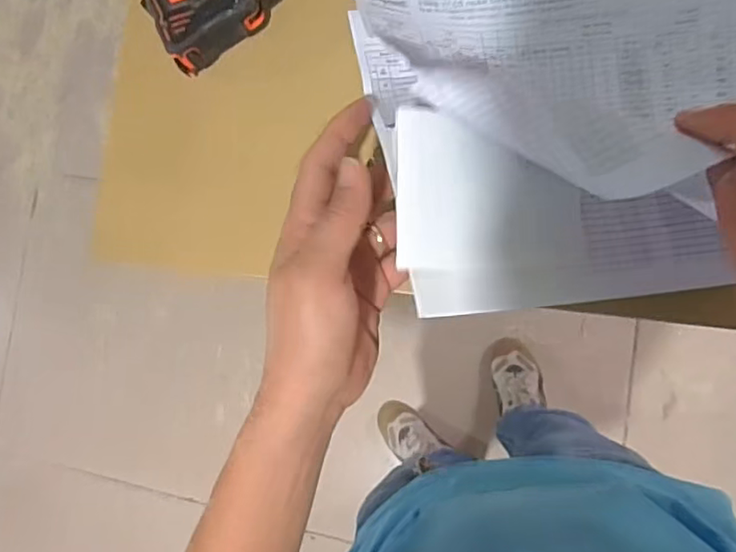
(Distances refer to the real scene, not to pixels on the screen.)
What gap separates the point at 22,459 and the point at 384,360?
107.4 cm

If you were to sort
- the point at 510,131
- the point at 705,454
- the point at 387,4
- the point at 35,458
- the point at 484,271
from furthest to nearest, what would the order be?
1. the point at 35,458
2. the point at 705,454
3. the point at 387,4
4. the point at 484,271
5. the point at 510,131

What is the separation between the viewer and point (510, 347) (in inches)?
54.52

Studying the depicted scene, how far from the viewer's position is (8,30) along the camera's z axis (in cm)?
166.1

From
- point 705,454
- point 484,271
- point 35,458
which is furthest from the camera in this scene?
point 35,458

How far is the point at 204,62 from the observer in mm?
401

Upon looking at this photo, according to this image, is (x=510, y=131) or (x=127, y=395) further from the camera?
(x=127, y=395)

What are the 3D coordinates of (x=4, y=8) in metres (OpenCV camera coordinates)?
(-1.099, -0.811, 1.661)

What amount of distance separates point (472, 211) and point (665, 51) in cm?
16.0

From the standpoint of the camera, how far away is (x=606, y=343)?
1.38m

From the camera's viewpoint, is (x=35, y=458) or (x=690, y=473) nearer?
(x=690, y=473)

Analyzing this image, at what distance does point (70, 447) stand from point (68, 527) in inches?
9.00

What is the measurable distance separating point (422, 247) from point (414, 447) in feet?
3.68

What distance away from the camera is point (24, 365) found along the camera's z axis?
5.225ft

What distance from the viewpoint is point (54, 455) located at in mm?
1575

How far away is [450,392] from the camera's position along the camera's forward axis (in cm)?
143.4

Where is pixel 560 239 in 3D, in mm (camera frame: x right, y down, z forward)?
(104, -20, 342)

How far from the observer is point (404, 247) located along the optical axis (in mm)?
311

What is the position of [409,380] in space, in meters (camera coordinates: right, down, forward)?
(0.095, 0.253, 1.457)

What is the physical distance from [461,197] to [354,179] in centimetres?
5.8

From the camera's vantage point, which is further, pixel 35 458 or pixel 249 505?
pixel 35 458

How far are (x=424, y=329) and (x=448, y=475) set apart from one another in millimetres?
879

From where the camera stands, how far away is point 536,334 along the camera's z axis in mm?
1398
